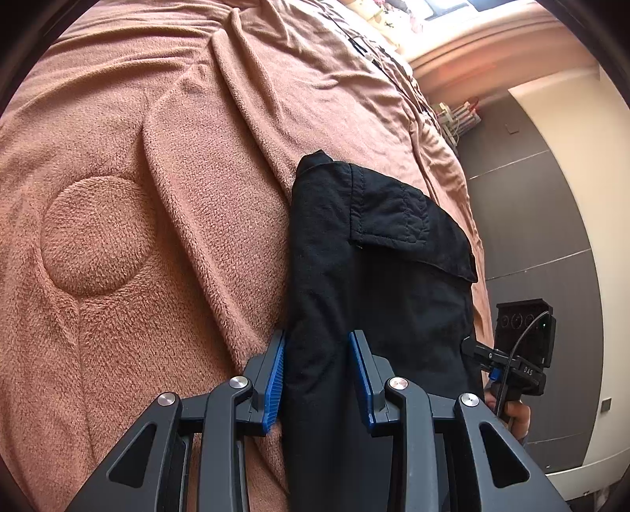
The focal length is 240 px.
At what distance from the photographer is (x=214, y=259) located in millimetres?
102

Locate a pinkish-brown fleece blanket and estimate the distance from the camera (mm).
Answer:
(157, 276), 83 mm

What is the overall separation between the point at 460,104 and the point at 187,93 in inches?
76.13

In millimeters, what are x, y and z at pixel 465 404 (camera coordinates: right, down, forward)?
(48, 46, 55)

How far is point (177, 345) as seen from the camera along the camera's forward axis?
0.081 metres

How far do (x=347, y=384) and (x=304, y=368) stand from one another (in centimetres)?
2.3

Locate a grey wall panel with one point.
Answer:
(532, 236)

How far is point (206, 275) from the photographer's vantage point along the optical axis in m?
0.093

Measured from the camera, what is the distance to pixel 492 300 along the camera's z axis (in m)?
1.176

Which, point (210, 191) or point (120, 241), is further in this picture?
point (210, 191)

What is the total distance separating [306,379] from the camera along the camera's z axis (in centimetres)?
9.3

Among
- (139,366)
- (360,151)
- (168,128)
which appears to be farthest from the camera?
(360,151)

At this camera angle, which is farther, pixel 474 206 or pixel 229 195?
pixel 474 206

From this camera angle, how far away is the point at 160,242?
0.289ft

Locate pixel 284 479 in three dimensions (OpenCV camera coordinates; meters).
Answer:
(-0.015, 0.102, 0.075)

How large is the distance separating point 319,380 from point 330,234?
2.73 inches

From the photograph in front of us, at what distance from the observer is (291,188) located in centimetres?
14.7

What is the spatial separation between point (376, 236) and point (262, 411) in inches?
4.00

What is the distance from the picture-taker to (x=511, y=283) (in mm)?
1101
